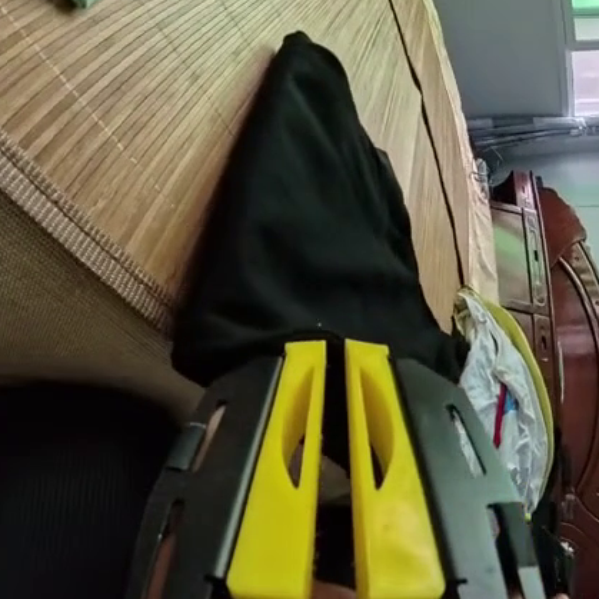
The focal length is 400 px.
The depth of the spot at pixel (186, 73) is 8.6 inches.
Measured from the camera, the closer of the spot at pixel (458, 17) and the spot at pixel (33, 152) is the spot at pixel (33, 152).
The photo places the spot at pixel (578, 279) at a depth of 77.1 inches.
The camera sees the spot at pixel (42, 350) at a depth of 7.5 inches.
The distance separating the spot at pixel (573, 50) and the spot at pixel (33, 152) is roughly 125.9 inches.
